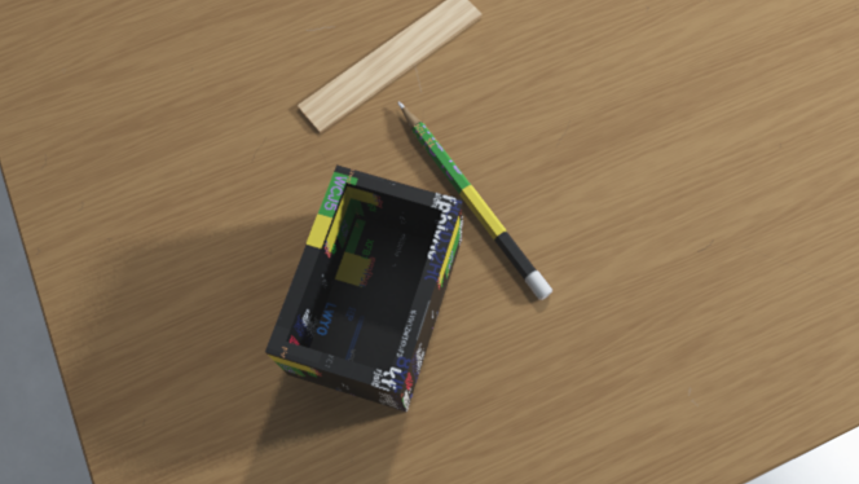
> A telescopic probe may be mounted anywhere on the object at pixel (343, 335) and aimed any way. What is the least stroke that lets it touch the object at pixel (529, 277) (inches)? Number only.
0.5
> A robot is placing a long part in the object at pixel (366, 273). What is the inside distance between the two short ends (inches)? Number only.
3.4
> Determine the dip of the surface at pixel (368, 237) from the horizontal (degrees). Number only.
0
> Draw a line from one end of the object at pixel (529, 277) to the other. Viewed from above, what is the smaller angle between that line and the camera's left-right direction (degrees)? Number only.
55
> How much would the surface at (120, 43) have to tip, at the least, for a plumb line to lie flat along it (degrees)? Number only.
90
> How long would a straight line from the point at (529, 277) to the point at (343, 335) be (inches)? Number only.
4.2
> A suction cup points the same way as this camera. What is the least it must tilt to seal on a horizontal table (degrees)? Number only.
18
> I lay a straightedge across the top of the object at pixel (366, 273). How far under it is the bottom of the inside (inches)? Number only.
2.2
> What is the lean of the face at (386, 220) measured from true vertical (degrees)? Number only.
1
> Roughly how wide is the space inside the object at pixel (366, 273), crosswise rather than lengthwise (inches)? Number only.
2.0
